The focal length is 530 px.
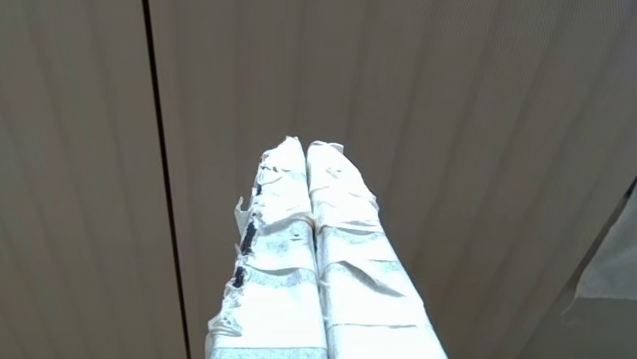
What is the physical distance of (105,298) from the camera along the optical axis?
0.574 metres

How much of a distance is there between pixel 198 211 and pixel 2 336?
13.68 inches

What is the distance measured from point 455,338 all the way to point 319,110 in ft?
1.236

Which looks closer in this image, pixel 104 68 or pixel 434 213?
pixel 104 68

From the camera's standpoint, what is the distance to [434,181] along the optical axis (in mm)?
484

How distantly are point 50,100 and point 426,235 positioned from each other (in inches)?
14.22

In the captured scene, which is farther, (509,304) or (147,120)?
(509,304)

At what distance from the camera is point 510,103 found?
1.425 feet

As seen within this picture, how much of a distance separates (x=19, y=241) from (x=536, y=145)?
491 millimetres

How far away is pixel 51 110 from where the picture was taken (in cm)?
40.8

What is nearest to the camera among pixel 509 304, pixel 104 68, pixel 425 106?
pixel 104 68

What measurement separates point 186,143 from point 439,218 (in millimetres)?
246

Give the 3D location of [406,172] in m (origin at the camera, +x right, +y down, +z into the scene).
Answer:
(0.075, -0.006, 0.476)

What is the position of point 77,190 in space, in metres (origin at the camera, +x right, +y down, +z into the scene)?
(-0.220, 0.010, 0.465)

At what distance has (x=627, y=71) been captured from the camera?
42.2 centimetres

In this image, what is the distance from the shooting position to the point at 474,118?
442 mm

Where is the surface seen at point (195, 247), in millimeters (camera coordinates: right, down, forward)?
(-124, 68, 524)

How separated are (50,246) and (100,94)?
0.201 m

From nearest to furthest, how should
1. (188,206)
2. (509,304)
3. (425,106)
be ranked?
(425,106) → (188,206) → (509,304)

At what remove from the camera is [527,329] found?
0.652m

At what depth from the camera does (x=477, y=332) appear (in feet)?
2.139

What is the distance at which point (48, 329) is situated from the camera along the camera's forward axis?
609mm
